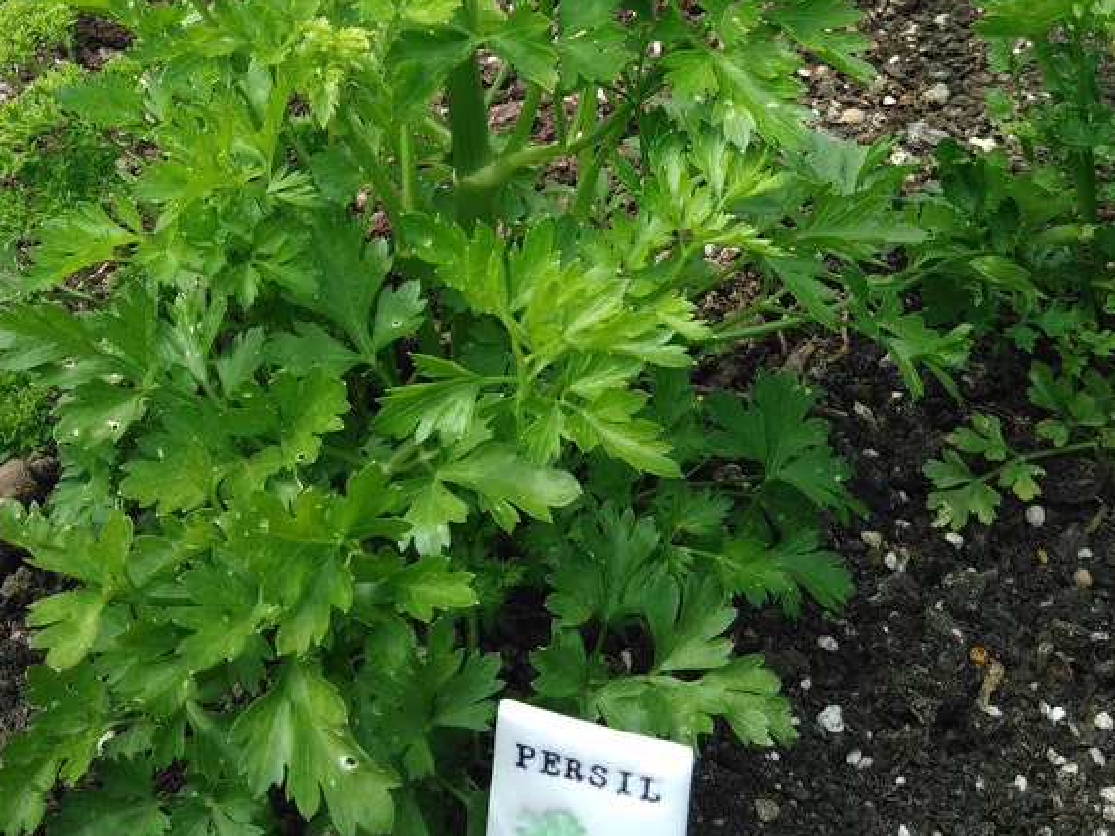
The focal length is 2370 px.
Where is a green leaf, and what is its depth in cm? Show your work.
Pixel: (315, 752)
Opposite edges: (264, 692), (379, 835)
Size in pixels = √((379 - 264)² + (835 - 692)²) = 184 px
Physical size ≈ 4.6 cm
Distance from the camera = focal length · physical size / size in pixels = 2370 · 4.6 / 184 = 59.2 cm
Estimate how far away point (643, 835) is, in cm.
61.5
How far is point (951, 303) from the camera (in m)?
0.770
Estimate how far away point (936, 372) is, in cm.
71.6
